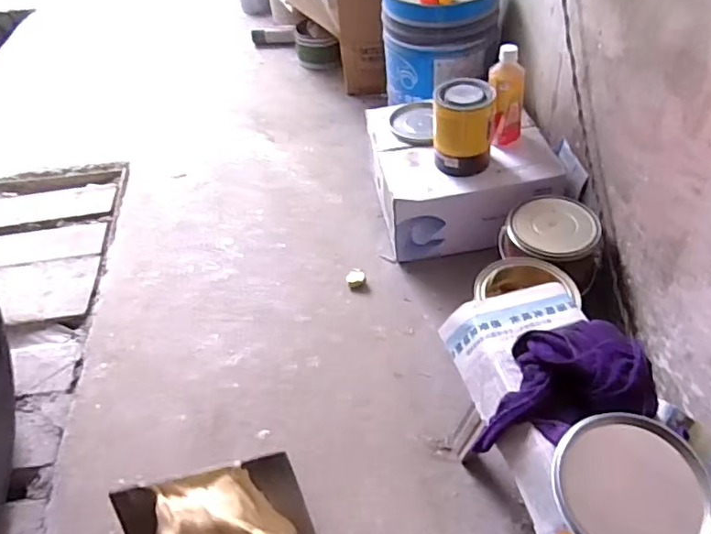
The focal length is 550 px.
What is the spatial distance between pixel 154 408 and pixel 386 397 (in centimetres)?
39.0

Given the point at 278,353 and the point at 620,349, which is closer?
the point at 620,349

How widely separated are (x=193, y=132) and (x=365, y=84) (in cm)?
50.8

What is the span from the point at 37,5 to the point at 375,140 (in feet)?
6.425

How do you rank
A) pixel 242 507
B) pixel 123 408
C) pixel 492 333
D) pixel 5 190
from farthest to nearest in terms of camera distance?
pixel 5 190 > pixel 123 408 > pixel 492 333 > pixel 242 507

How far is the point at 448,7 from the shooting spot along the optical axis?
1.207m

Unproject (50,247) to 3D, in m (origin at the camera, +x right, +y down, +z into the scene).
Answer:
(-0.669, -0.041, 1.261)

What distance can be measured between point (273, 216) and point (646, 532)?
931 mm

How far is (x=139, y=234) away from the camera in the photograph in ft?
4.162

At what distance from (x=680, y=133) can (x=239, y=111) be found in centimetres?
127.6

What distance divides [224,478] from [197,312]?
0.884m

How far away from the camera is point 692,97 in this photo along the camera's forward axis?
0.695 m

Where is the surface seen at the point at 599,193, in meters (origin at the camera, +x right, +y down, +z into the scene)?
(0.436, -0.130, 0.970)

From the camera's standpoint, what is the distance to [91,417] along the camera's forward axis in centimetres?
95.3

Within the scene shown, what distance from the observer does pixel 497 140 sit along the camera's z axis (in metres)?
1.095

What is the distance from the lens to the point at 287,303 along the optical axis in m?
1.092

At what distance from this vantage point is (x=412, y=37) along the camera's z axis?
1.285 metres

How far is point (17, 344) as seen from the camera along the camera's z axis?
1.082 m

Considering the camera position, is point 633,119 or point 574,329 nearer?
point 574,329

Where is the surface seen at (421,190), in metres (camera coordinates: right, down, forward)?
(0.128, -0.144, 1.046)

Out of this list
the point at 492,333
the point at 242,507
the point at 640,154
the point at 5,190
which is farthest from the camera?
the point at 5,190

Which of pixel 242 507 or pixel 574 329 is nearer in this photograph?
pixel 242 507

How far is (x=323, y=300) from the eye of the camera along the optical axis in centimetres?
109.1
